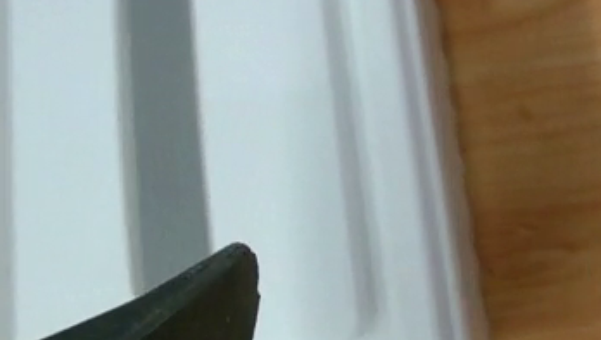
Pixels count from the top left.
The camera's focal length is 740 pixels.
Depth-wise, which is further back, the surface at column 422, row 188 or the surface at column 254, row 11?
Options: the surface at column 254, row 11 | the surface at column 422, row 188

the surface at column 254, row 11

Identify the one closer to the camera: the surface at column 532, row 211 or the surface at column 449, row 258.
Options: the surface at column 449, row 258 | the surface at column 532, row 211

the surface at column 449, row 258

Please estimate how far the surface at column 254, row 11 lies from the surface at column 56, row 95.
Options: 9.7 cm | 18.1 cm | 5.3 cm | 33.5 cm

9.7 cm

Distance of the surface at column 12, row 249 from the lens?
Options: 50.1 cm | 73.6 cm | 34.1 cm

34.1 cm

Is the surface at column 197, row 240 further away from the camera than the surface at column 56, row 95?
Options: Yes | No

No

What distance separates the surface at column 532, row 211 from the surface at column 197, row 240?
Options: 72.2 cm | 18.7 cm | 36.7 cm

18.7 cm

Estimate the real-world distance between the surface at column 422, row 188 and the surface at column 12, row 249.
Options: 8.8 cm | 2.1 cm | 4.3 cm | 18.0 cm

18.0 cm

